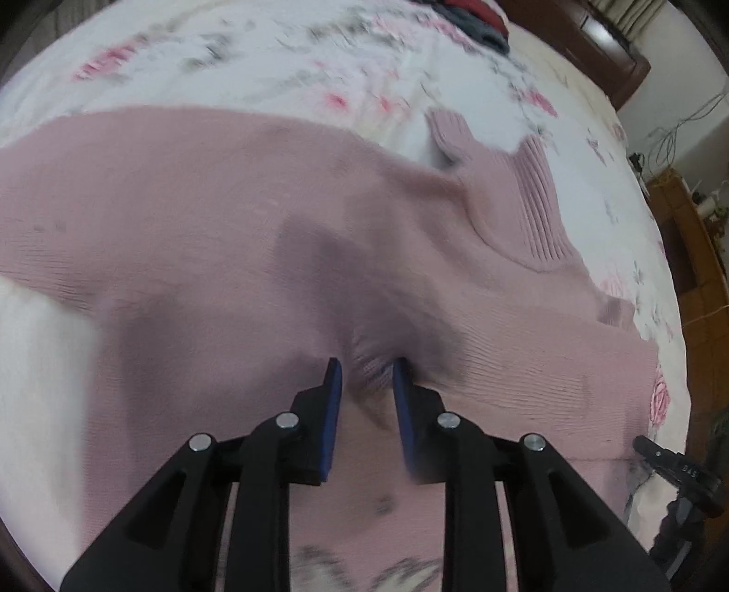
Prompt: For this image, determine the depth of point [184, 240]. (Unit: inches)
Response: around 4.8 inches

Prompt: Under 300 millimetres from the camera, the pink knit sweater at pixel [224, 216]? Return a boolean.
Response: true

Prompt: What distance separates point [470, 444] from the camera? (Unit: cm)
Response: around 6.8 centimetres

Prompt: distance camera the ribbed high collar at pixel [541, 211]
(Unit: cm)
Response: around 23.2 centimetres

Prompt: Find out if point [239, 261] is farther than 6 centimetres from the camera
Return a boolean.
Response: true

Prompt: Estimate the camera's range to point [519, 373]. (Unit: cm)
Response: around 16.5 centimetres

